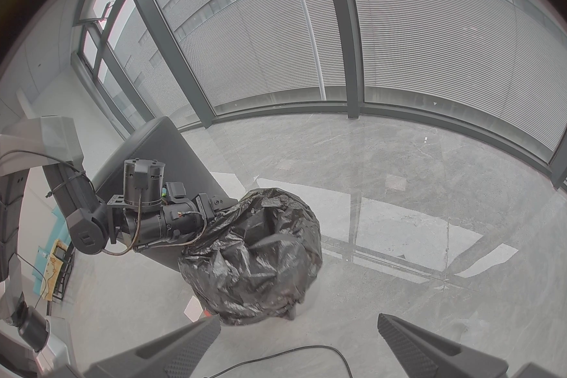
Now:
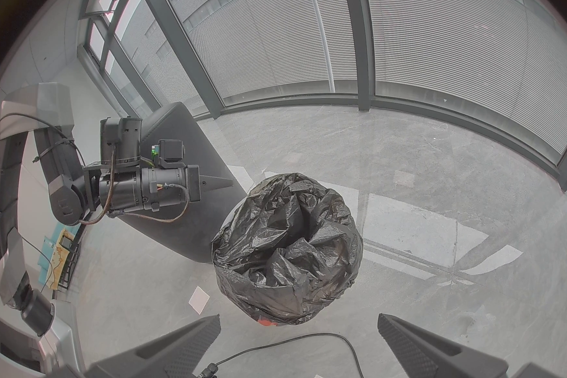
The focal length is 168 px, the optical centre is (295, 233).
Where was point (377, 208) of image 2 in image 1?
[367, 218]
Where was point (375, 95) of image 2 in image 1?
[365, 102]
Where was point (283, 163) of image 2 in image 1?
[273, 173]
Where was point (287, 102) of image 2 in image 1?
[277, 111]
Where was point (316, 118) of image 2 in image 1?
[306, 127]
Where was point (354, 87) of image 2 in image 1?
[344, 94]
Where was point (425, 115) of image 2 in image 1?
[414, 121]
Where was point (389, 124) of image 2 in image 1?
[379, 131]
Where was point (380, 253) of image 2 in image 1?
[373, 261]
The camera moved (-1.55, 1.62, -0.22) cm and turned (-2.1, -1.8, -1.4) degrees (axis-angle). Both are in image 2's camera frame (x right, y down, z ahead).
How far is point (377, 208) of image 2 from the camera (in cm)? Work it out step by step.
Match in image 1: (367, 218)
Lens distortion: small
With the camera's turn undone = (367, 218) rotated by (2.1, 1.8, 1.4) degrees = (374, 213)
Parallax in y = 213 - 208 = 5 px, too small to triangulate
Depth by eye: about 50.2 cm
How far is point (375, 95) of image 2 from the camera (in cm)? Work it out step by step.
Match in image 1: (365, 102)
Lens distortion: too large to triangulate
Depth by eye: about 79.3 cm
